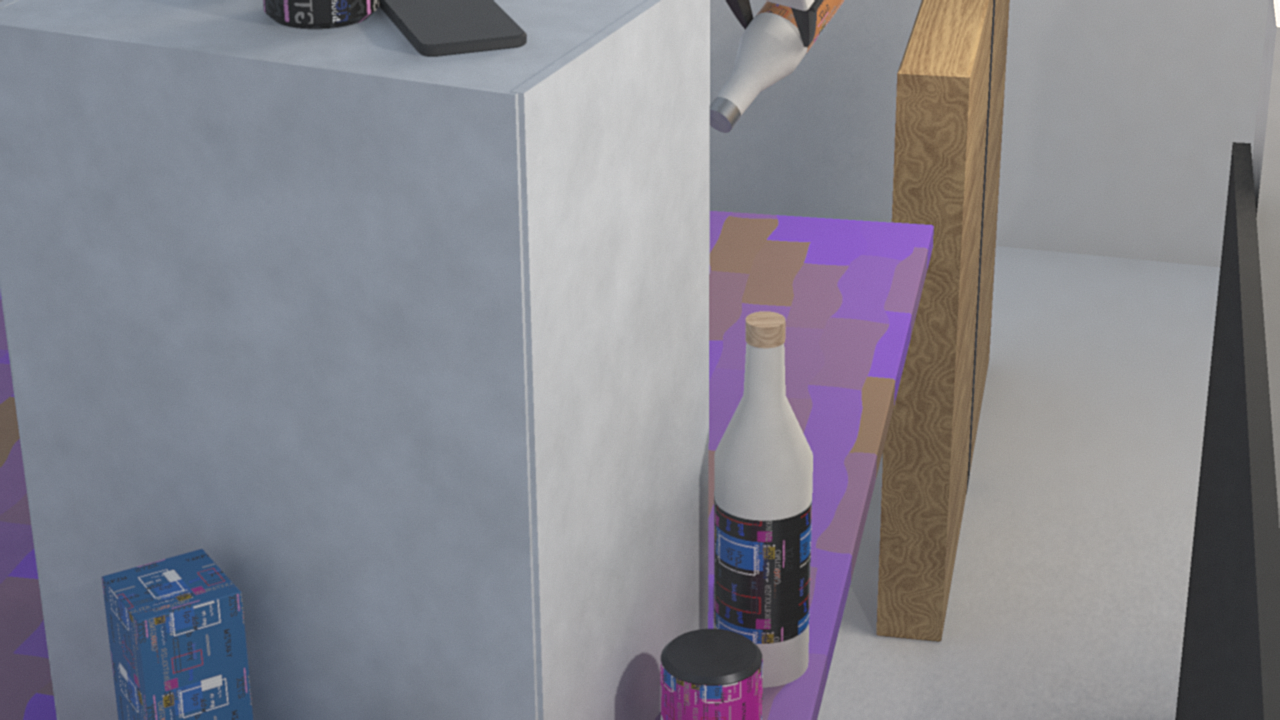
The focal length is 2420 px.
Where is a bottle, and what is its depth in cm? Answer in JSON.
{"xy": [764, 512], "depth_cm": 184.5}
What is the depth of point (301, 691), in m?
1.74
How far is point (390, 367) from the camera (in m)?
1.59
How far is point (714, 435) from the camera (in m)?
2.31
